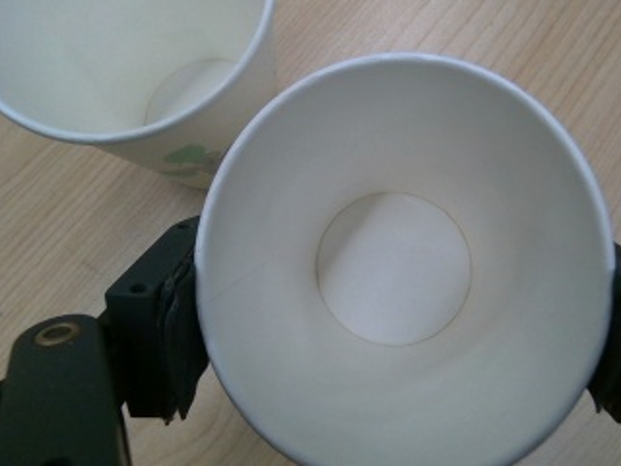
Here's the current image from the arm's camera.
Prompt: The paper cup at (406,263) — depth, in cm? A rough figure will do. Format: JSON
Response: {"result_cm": 13}

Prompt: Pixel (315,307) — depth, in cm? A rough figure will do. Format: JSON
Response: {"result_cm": 12}

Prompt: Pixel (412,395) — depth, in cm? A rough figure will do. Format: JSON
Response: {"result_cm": 9}

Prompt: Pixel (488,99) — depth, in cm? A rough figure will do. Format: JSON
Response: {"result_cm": 8}

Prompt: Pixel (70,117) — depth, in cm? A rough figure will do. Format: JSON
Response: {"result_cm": 12}

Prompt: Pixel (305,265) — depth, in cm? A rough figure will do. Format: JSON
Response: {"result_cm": 13}

